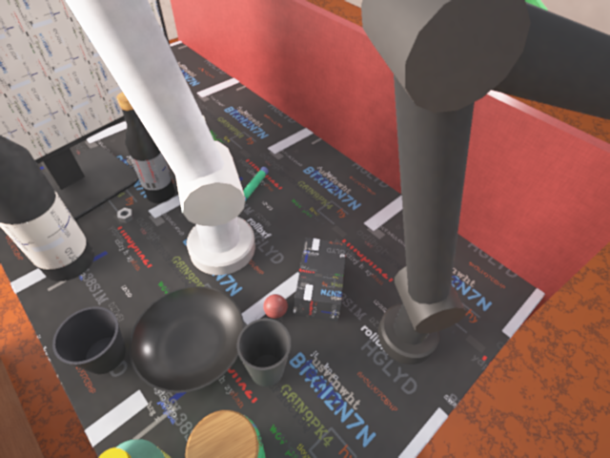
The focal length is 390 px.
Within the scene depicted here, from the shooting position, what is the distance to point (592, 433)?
4.643ft

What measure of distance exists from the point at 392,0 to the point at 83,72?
0.694 meters

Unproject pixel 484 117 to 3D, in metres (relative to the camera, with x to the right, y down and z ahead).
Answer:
(0.287, -0.177, 0.616)

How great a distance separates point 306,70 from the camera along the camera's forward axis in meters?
0.877

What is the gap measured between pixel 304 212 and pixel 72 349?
1.532 feet

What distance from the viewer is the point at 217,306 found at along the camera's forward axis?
2.114ft

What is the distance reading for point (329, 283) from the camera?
24.65 inches

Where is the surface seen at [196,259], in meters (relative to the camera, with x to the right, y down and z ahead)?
(-0.191, 0.053, 0.683)

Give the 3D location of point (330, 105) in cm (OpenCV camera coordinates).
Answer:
(5.7, -28.1, 87.7)

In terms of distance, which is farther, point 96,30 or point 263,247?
point 263,247

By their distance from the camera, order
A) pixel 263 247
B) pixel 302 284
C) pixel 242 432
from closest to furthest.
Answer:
pixel 242 432, pixel 302 284, pixel 263 247

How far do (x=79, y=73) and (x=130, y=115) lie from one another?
154mm

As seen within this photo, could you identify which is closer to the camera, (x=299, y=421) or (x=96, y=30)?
(x=96, y=30)

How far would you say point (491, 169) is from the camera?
2.145 ft

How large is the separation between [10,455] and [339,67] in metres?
1.386

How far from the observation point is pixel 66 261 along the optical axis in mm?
653

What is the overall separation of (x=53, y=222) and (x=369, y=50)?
2.014 ft

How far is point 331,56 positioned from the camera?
0.798m

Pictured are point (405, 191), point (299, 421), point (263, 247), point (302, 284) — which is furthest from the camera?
point (263, 247)

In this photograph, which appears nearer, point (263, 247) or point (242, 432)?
point (242, 432)

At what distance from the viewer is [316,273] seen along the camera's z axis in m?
0.638

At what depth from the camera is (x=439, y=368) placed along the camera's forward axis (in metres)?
0.607

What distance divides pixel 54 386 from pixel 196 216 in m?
1.321
